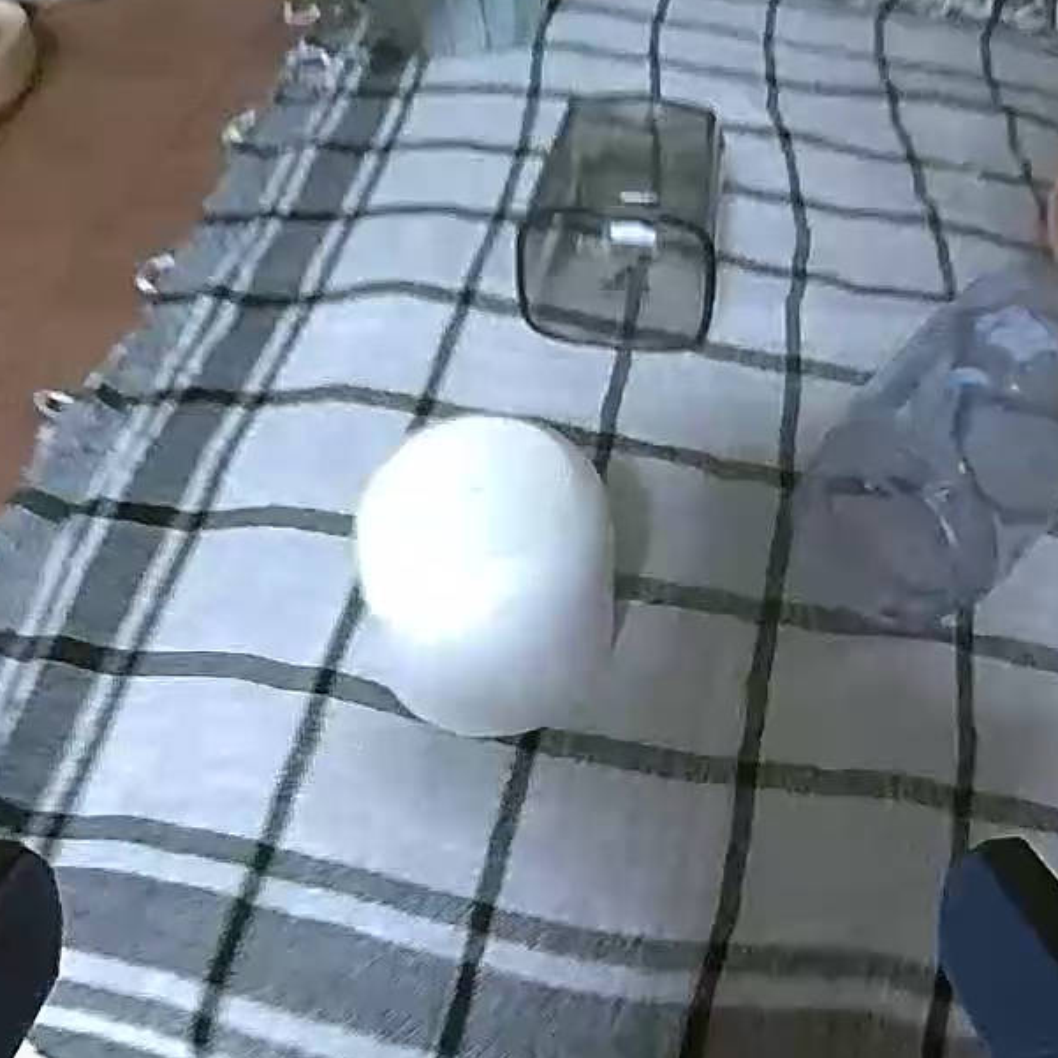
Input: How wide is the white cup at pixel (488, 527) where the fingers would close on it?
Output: 6.1 cm
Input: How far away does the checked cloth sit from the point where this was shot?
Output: 24.6 cm
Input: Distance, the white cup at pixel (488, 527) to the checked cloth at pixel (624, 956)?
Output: 10.8 cm
